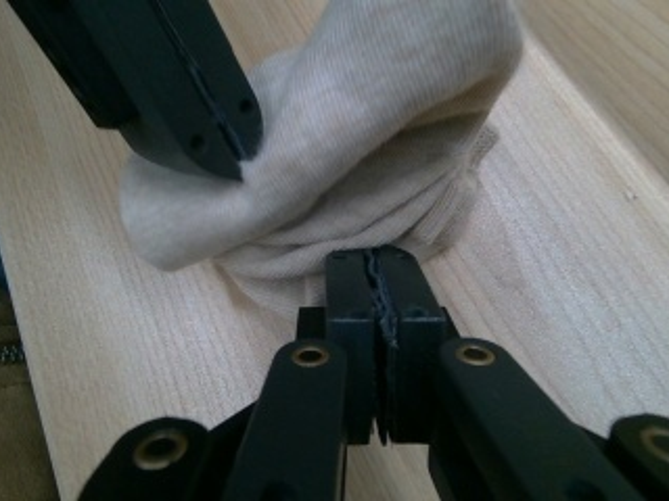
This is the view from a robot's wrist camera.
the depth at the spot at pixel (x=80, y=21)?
Somewhere near 2.5 inches.

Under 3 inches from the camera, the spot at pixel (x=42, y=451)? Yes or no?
No

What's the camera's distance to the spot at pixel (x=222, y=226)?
3.3 inches from the camera.

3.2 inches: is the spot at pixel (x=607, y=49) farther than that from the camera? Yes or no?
Yes

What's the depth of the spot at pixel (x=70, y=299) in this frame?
4.9 inches, roughly.

